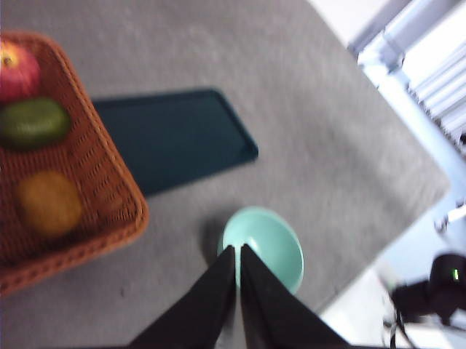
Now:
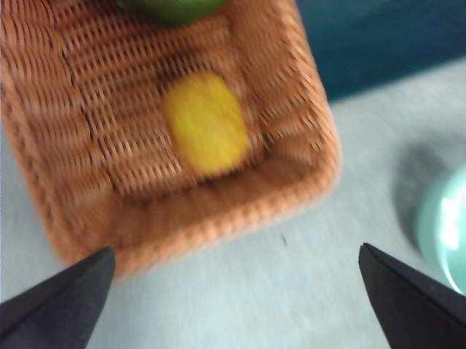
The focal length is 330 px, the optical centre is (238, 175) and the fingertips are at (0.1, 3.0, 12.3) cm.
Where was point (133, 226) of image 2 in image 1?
out of view
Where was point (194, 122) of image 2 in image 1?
[38, 196]
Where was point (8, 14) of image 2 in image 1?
out of view
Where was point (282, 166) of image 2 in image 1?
[110, 228]
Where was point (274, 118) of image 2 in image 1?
[103, 201]
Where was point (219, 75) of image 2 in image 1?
[60, 174]
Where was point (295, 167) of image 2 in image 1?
[118, 225]
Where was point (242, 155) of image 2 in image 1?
[77, 218]
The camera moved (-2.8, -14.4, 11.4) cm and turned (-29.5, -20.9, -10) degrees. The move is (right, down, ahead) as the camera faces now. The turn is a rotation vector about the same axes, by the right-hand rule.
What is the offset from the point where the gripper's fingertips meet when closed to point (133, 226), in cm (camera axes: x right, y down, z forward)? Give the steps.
Match in image 1: out of view, so can't triangulate
Estimated depth ≈ 23.1 cm
Right of the camera = (x − centre x) × depth ÷ focal length = (133 − 238) × 23.1 ÷ 330 = -7.3 cm
Down from the camera = (y − centre y) × depth ÷ focal length = (226 − 175) × 23.1 ÷ 330 = 3.6 cm
Offset = (right, down, depth) − fingertips = (-7.3, 3.6, 23.1) − (0.1, 3.0, 12.3) = (-7.4, 0.6, 10.8) cm
Is that point where the fingertips would close? no
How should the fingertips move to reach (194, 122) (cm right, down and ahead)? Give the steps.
Match in image 1: (38, 196)
Lens distortion: small
Without the rotation = (38, 196) rotated by (29.5, 20.9, 10) degrees = (180, -2)
Parallax in y = -2 − 122 = -124 px
Pixels from centre = -2 − 175 = -177 px
Depth = (focal length × move down − pixels from centre × move ahead) ÷ parallax = (330 × (-14.4) − (-177) × 11.4) ÷ (-124) = (-4752 − (-2017.8)) ÷ (-124) = -2734.2 ÷ (-124) = 22.0 cm
Right of the camera = (x − centre x) × depth ÷ focal length = (194 − 238) × 22.0 ÷ 330 = -2.9 cm
Down from the camera = (y − centre y) × depth ÷ focal length = (122 − 175) × 22.0 ÷ 330 = -3.5 cm
Offset = (right, down, depth) − fingertips = (-2.9, -3.5, 22.0) − (0.1, 3.0, 12.3) = (-3.0, -6.5, 9.7) cm
Is that point where the fingertips would close? no
